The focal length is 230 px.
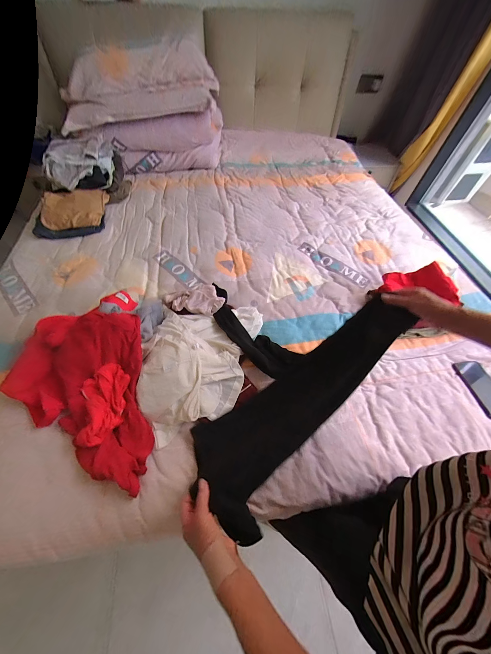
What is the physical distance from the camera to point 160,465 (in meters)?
0.514

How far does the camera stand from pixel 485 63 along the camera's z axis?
41.49 inches

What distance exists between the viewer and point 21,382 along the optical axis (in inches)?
21.60

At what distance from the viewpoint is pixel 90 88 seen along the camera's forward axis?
1.025m

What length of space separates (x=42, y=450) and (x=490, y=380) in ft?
3.869

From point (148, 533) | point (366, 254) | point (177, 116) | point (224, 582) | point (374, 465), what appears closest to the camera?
point (224, 582)

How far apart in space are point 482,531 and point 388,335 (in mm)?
346

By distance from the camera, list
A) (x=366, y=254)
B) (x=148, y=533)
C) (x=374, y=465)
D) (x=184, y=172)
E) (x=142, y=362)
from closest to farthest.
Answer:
(x=148, y=533), (x=374, y=465), (x=142, y=362), (x=366, y=254), (x=184, y=172)

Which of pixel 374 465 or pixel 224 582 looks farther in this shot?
pixel 374 465

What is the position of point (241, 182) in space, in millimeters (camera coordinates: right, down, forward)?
(-22, -817, 1298)

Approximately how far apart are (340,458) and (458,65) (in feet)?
6.582

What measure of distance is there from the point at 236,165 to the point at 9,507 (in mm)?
1717

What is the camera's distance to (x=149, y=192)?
3.980ft

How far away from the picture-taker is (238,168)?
1408mm

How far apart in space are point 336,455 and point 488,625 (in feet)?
1.280

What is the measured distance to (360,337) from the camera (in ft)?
1.682

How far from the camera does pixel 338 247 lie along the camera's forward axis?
979 mm

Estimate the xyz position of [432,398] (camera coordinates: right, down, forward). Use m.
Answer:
(0.507, 0.194, 0.624)

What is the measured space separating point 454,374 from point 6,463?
1.150 m

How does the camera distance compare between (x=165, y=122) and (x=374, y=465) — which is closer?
(x=374, y=465)

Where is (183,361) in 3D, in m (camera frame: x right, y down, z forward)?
(-0.160, 0.088, 0.588)

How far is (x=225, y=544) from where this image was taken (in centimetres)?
32.2

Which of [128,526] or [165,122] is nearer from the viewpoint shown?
[128,526]
